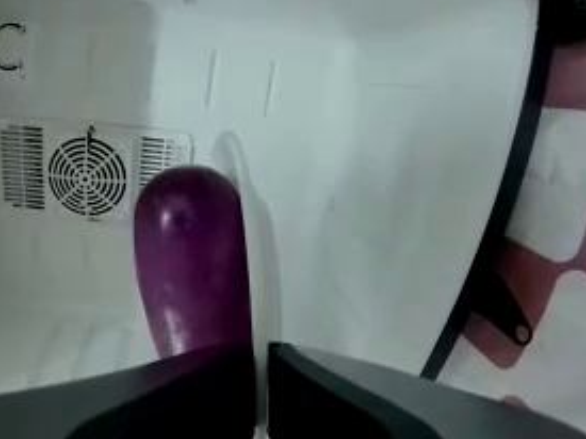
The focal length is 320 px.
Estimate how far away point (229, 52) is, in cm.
29.7
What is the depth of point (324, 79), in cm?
32.1
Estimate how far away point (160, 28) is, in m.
0.279
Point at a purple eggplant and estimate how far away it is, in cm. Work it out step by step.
Location: (186, 256)
Edges: (134, 266), (247, 254)
Apparent size = √((247 - 134)² + (266 - 254)²) = 114 px
Real size ≈ 4.3 cm
Depth = focal length × real size / apparent size = 320 × 4.3 / 114 = 12.1 cm
